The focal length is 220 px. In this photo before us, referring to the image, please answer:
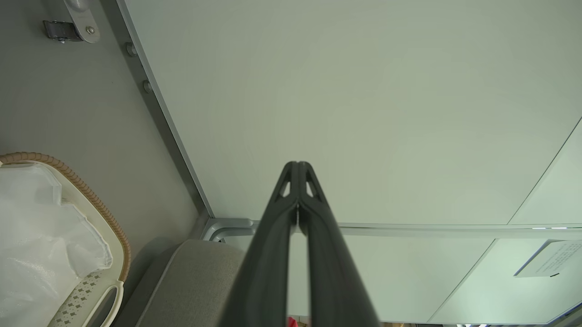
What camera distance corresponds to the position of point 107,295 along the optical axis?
375 mm

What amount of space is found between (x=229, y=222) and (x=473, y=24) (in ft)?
3.154

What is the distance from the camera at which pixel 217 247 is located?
0.646 meters

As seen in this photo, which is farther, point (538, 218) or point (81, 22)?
point (538, 218)

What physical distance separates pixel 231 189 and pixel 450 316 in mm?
1520

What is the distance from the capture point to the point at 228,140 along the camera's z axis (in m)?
0.675

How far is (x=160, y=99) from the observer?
61.4cm

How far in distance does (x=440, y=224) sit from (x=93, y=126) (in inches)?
43.45

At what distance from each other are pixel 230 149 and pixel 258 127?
0.127 m

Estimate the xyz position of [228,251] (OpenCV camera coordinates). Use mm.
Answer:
(-186, 278, 633)

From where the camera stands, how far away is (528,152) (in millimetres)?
594

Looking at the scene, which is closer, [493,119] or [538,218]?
[493,119]

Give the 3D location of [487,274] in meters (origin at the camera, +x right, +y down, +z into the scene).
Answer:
(0.905, 0.558, 0.989)

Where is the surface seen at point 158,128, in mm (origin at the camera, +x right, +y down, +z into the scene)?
(-433, -88, 707)

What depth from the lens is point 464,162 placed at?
636 mm

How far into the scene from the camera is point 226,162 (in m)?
0.729

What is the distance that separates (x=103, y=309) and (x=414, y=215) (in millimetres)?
883

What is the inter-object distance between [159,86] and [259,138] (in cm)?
30.3

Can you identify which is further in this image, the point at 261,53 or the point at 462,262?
the point at 462,262

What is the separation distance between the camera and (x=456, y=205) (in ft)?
2.440

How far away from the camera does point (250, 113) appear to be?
0.616m

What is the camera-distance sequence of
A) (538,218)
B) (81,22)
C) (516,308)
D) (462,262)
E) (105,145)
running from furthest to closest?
(516,308) → (462,262) → (538,218) → (105,145) → (81,22)

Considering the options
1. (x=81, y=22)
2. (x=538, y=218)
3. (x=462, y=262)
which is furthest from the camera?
(x=462, y=262)
